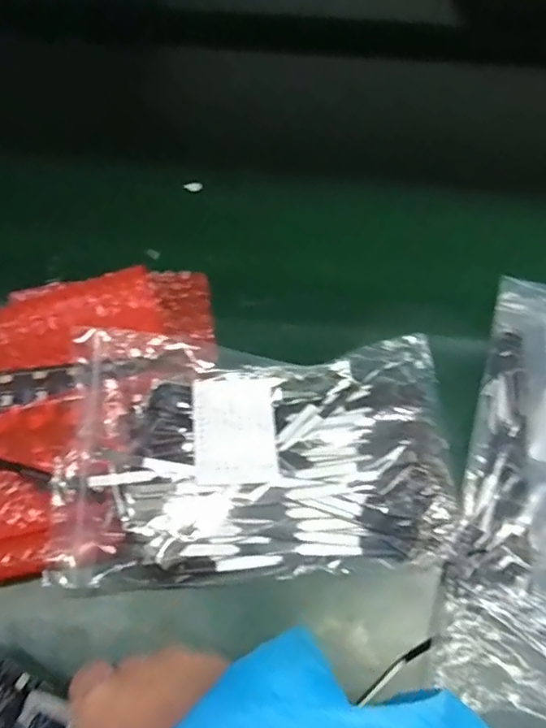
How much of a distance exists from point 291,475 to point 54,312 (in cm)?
19.1

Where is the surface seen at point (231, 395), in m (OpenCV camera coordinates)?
(-0.027, 0.020, 0.382)

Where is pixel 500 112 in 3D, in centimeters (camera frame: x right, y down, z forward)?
(22.7, -25.2, 58.5)

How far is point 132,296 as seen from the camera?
1.299 ft

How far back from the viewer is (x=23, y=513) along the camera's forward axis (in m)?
0.337

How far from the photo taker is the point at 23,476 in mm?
343

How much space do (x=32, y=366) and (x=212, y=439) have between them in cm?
13.6

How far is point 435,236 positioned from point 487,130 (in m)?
0.124

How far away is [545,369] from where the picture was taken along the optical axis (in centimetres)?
38.3

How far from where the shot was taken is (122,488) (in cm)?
33.0

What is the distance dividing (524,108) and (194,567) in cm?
53.2

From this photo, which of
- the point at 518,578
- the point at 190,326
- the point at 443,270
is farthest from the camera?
the point at 443,270

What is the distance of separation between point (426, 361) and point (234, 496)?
0.510ft

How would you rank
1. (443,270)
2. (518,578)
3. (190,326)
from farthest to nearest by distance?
(443,270) > (190,326) > (518,578)

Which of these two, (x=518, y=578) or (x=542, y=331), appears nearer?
(x=518, y=578)

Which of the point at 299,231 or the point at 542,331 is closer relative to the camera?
the point at 542,331

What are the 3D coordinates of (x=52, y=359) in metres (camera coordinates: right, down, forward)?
(-0.148, -0.003, 0.394)

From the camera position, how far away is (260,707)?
18.7 cm

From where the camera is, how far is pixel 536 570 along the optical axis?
0.322 metres

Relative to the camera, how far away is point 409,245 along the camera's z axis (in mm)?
577

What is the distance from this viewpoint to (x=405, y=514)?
0.341 meters

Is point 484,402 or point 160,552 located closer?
point 160,552

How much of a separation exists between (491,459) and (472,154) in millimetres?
360
